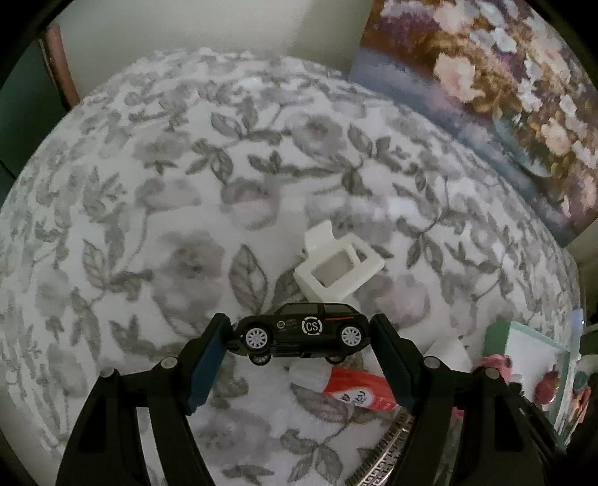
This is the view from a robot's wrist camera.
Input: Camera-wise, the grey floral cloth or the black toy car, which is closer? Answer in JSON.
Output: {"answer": "black toy car"}
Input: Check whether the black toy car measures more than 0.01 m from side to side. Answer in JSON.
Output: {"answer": true}
